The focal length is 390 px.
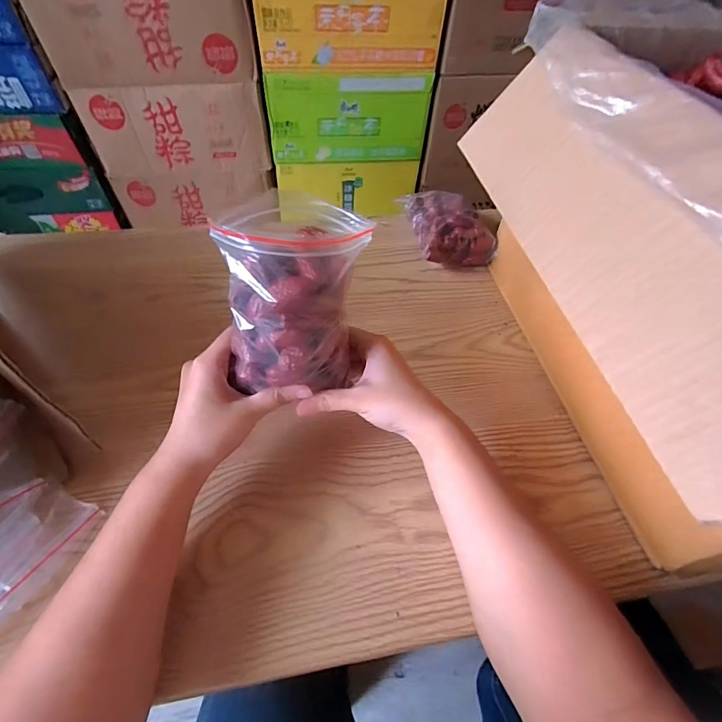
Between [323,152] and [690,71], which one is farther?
[323,152]

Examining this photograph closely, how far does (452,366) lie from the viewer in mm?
474

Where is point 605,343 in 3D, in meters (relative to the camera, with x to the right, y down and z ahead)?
(0.169, -0.012, 0.268)

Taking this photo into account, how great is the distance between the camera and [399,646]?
0.999 ft

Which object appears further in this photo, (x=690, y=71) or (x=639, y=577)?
(x=690, y=71)

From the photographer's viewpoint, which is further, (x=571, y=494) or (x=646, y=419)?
(x=571, y=494)

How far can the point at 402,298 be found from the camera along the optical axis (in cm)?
54.5

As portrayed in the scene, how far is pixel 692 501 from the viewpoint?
21.0cm

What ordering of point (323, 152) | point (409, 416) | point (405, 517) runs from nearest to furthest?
point (409, 416)
point (405, 517)
point (323, 152)

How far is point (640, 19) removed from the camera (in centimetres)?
41.3

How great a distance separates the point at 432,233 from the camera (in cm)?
55.4

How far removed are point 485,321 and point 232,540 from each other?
396 millimetres

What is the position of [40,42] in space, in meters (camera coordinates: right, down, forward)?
(-0.660, -0.655, 0.798)

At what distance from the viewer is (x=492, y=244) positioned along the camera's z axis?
1.839ft

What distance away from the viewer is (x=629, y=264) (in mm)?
266

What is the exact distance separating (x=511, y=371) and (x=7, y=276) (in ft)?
2.33

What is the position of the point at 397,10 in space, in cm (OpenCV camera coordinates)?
(7.8, -75.6, 83.7)

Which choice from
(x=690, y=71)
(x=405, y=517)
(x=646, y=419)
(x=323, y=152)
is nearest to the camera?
(x=646, y=419)

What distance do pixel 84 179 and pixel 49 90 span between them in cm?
19.9

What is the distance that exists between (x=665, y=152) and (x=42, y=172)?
130.1 cm

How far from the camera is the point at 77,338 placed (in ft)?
1.72

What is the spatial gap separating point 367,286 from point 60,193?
1.00 m

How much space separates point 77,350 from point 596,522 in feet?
2.12
